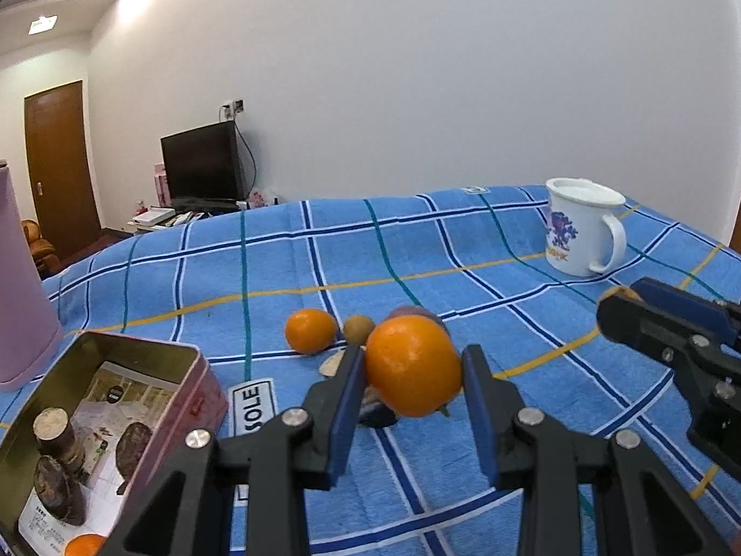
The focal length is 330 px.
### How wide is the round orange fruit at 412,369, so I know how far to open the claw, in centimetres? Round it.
Somewhere near 3 centimetres.

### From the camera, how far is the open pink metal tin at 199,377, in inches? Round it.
The camera is 6 inches from the open pink metal tin at 199,377.

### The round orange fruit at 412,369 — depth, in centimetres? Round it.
Roughly 11 centimetres.

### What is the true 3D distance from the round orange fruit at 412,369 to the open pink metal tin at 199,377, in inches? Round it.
About 6 inches apart.

